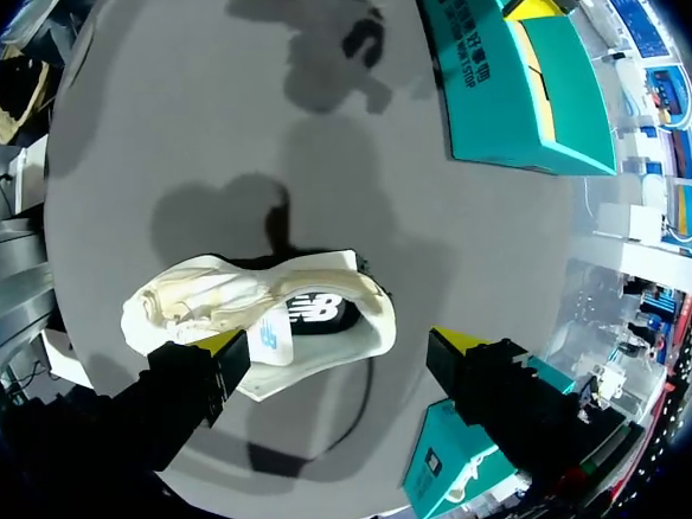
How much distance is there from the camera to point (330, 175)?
0.841 ft

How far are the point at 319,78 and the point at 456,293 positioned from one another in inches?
12.84

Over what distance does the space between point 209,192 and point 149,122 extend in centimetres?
12.5

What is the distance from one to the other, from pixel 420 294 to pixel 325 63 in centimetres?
30.8

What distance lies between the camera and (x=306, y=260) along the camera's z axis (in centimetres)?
25.9

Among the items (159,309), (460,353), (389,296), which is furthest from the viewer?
(389,296)

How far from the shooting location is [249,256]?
25.5cm

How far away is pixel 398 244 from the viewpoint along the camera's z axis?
0.953 feet

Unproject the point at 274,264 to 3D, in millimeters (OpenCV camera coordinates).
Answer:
(-77, 6, 263)

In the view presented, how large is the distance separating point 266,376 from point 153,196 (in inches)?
8.82

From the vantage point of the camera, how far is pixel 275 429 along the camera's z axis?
31.3 cm

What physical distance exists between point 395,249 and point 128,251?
1.064 ft

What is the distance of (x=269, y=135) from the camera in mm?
233

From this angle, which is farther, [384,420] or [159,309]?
[384,420]

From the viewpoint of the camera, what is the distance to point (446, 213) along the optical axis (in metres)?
0.30

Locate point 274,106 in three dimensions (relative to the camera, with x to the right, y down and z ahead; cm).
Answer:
(-7.7, -16.4, 22.6)

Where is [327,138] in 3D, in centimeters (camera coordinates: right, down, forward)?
(-1.9, -13.0, 24.7)

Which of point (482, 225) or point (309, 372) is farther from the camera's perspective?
point (482, 225)

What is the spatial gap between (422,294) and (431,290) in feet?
0.05

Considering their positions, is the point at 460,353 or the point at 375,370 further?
the point at 375,370

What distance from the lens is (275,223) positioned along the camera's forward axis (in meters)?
0.25

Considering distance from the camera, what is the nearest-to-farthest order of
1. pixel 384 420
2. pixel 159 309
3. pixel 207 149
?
pixel 159 309 → pixel 207 149 → pixel 384 420

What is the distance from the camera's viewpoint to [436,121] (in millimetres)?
269
